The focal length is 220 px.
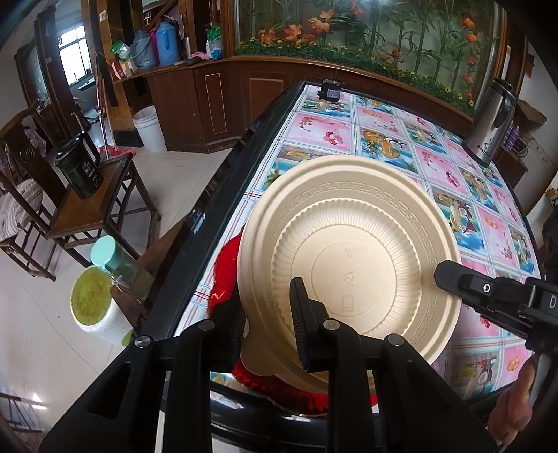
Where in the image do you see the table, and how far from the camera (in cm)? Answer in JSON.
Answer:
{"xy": [383, 139], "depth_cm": 39.9}

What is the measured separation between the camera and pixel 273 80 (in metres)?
1.140

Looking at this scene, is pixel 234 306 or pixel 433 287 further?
pixel 433 287

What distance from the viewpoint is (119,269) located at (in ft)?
1.053

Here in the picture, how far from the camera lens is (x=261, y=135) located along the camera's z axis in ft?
1.259

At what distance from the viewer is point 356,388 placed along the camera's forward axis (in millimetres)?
46

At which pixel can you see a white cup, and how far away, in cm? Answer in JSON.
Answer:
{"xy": [95, 306], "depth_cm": 52.0}

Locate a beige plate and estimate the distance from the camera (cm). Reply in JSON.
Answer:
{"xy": [348, 250], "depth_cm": 15.1}

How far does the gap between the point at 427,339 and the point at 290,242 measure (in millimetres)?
117

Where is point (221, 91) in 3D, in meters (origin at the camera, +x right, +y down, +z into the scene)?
(-0.319, -0.943, 1.245)

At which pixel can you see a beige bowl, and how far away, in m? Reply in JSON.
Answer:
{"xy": [279, 365], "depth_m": 0.092}

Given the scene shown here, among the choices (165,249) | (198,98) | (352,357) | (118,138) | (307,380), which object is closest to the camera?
(352,357)

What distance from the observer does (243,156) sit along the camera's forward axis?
1.128ft

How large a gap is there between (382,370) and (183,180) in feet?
5.034

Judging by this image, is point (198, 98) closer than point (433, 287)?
No

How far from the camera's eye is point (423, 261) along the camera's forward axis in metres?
0.127

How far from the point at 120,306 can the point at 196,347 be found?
1.791 feet

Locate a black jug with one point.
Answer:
(78,167)

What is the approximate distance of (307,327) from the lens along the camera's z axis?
0.258 ft

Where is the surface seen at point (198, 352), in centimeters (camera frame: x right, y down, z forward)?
(-2.4, 4.2, 6.2)

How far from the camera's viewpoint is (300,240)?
0.151m

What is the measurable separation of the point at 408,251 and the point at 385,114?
550 millimetres

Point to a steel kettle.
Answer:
[491, 124]
